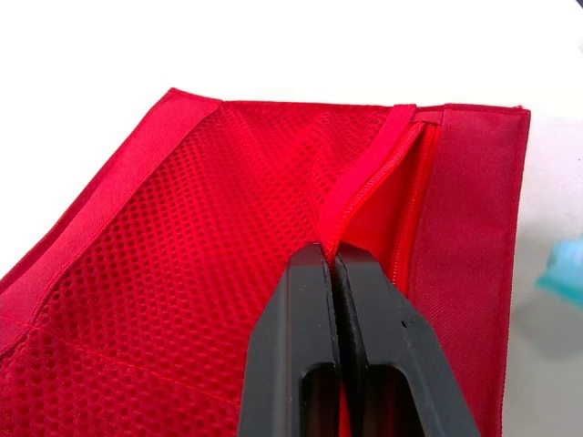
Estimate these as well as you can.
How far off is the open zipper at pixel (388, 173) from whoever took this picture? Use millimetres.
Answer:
approximately 107 mm
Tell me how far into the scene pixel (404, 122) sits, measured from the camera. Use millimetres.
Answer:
approximately 128 mm
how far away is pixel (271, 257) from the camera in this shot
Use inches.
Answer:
approximately 5 in
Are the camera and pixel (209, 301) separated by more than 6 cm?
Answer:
yes
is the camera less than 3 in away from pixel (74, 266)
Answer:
no
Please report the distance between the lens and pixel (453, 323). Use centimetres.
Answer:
approximately 10 cm
